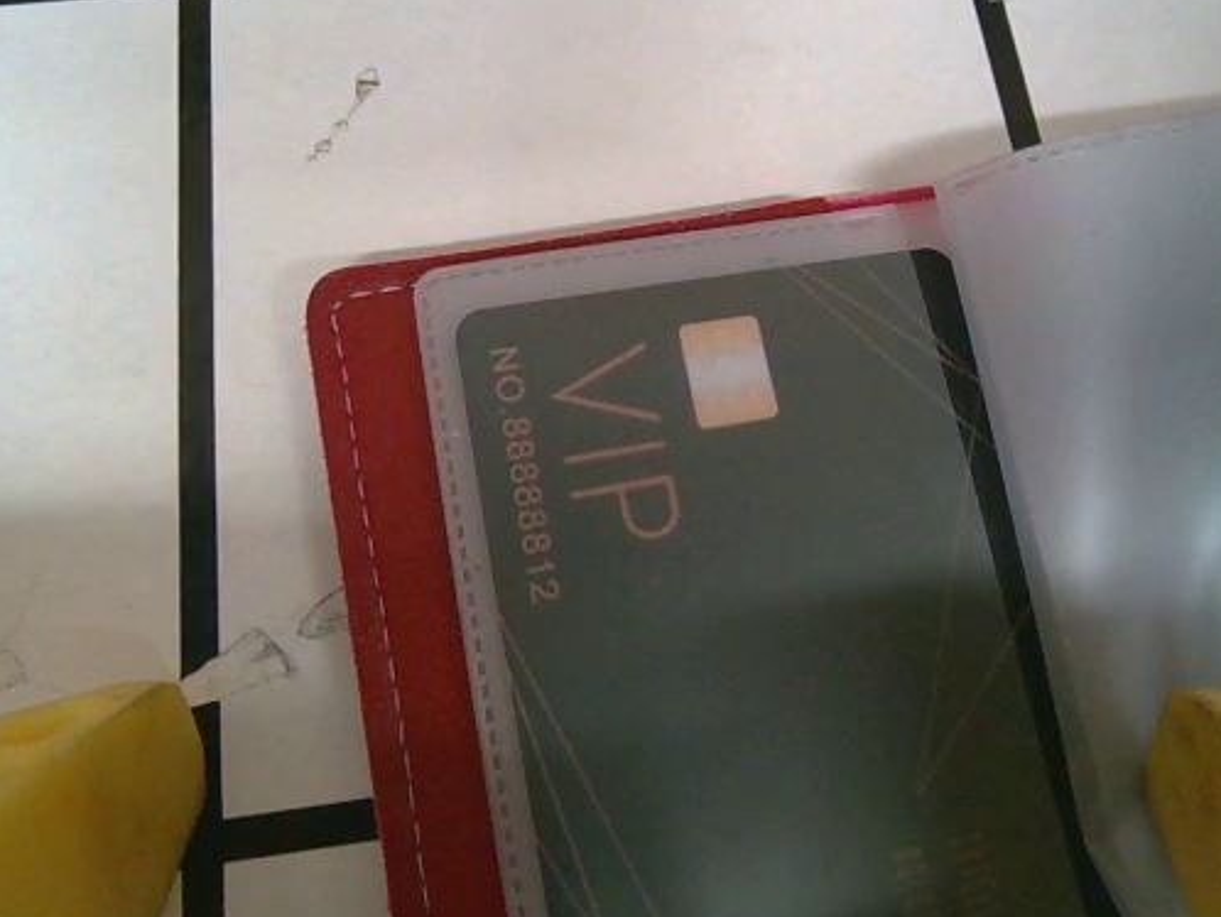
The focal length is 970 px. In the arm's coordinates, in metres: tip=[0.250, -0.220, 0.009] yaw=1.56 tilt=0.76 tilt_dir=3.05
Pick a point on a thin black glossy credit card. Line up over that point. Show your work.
Thin black glossy credit card: pixel (785, 756)
Going straight down, the gripper lands at: (671, 736)
Error right in the image ≈ 0.011 m
Error up in the image ≈ -0.002 m
Image right, in the arm's axes = (cos(yaw), sin(yaw)) = (cos(1.56), sin(1.56)) = (0.011, 1.000)
Image up, in the arm's axes = (-sin(yaw), cos(yaw)) = (-1.000, 0.011)
Move = error right × image right + error up × image up = 0.011 × (0.011, 1.000) + (-0.002) × (-1.000, 0.011) = (0.002, 0.011) m
New position = tip + move = (0.250, -0.220) + (0.002, 0.011) = (0.252, -0.209) m
Distance to move = √(0.002² + 0.011²) = 0.011 m
Already lined up (within 0.02 m)? 0.011 < 0.02, so yes
